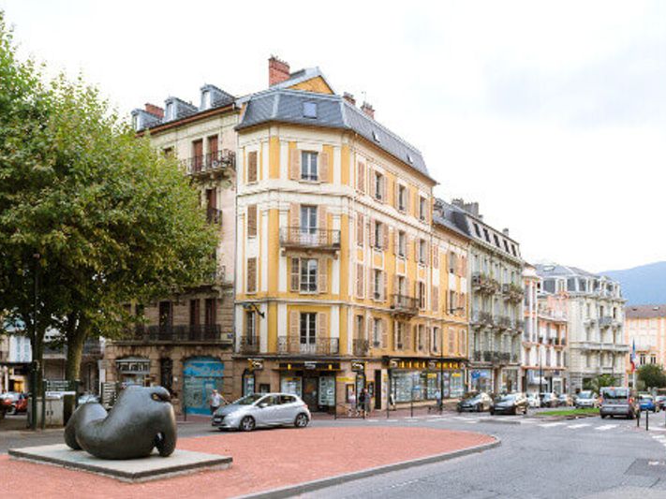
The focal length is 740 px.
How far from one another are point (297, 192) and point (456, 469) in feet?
85.0

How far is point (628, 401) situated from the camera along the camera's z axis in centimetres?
4289

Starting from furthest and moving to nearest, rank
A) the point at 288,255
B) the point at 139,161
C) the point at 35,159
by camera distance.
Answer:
1. the point at 288,255
2. the point at 139,161
3. the point at 35,159

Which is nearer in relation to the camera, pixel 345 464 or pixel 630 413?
pixel 345 464

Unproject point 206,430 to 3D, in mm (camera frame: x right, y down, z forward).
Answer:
(-4886, 6988, 28644)

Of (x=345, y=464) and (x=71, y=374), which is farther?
(x=71, y=374)

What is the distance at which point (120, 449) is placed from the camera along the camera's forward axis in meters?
15.1

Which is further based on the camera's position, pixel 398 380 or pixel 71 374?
pixel 398 380

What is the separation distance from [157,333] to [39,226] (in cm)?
2199

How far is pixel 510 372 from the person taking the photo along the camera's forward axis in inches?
2795

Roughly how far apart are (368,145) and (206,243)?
43.3 ft

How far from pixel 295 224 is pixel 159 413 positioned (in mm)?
25950

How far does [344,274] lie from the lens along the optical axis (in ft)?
137

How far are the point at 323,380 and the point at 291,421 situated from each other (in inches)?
467

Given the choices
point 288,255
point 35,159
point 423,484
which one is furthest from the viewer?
point 288,255

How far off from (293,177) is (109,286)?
14924 millimetres

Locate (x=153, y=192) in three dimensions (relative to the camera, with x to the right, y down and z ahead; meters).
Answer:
(-6.85, -2.18, 28.28)

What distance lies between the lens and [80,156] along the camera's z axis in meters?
25.5

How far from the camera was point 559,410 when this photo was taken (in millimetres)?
50665

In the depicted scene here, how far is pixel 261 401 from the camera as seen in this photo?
28.9m

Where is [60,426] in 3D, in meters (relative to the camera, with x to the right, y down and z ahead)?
(-10.67, 6.93, 29.11)

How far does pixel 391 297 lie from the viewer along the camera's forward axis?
154 feet

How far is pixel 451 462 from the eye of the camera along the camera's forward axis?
1858 centimetres
